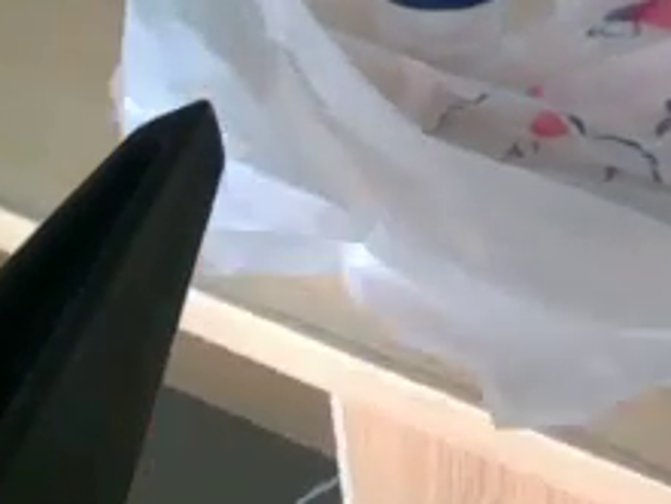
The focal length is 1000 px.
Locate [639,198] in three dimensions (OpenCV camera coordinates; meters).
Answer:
(0.088, -0.015, 0.277)

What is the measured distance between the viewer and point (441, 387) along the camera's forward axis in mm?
256

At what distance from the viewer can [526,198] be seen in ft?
0.772

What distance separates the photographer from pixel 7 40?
0.399 meters

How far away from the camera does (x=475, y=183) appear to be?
0.758 feet

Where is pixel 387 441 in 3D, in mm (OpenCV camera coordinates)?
(15, 52, 279)

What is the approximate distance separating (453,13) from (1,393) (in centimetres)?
25.5

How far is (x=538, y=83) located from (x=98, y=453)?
256mm

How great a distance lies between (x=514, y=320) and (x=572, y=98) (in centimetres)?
15.5

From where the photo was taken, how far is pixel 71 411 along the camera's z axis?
87 millimetres

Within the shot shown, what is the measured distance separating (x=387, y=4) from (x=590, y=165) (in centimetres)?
8.6

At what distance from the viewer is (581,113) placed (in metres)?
0.310

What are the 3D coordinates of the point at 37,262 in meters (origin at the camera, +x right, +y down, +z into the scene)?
(-0.025, 0.001, 0.095)

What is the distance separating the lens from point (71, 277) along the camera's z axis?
96 mm

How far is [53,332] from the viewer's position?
0.090 m

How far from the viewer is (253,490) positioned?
1274 millimetres

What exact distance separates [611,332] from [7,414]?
0.124m
